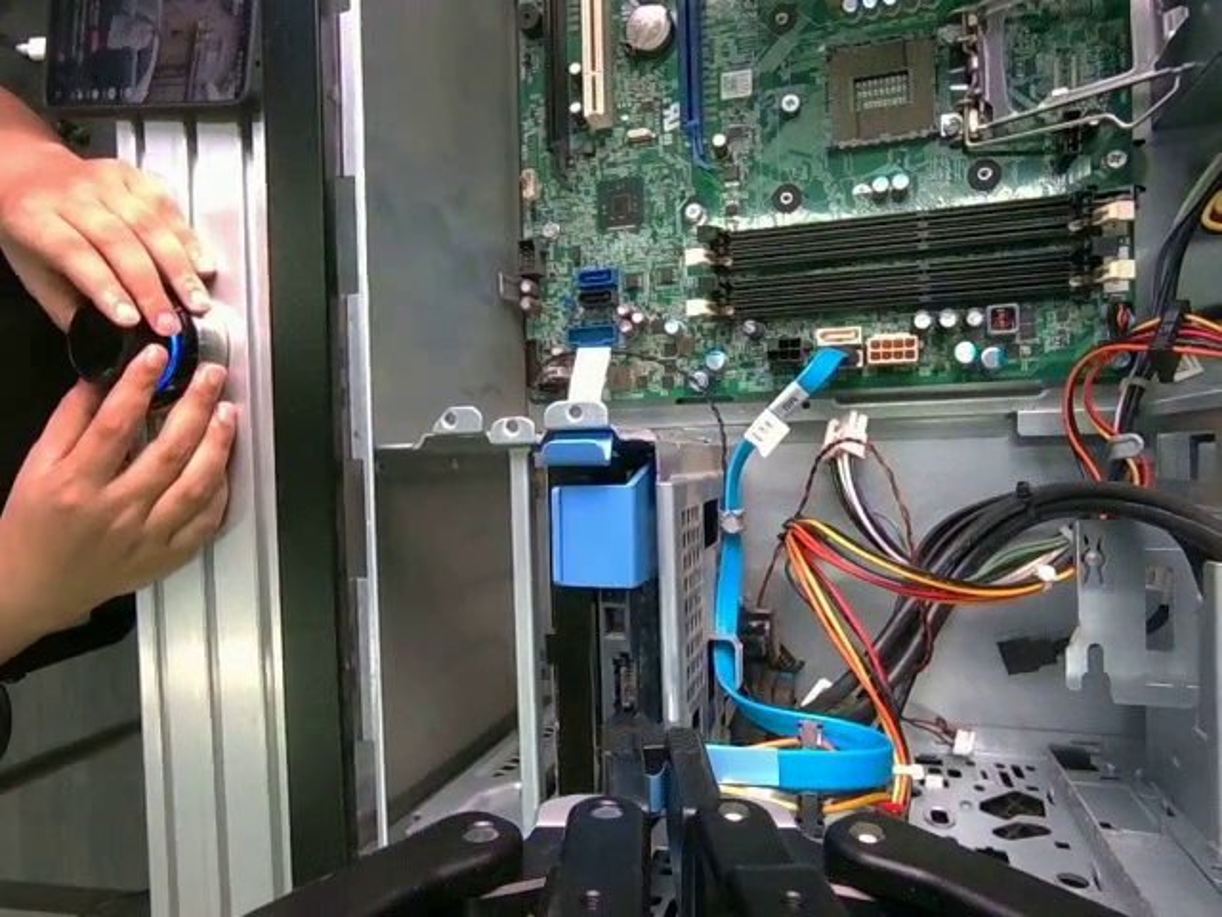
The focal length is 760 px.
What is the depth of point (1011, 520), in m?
0.260
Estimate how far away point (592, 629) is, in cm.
20.0
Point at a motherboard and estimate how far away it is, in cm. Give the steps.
Position in the image: (766, 182)
Endpoints: (522, 200), (1133, 200)
Size in pixels = 1133 - 522 = 611 px
Real size ≈ 24.2 cm
Depth = focal length * real size / size in pixels = 760 * 24.2 / 611 = 30.1 cm
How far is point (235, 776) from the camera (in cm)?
43.3
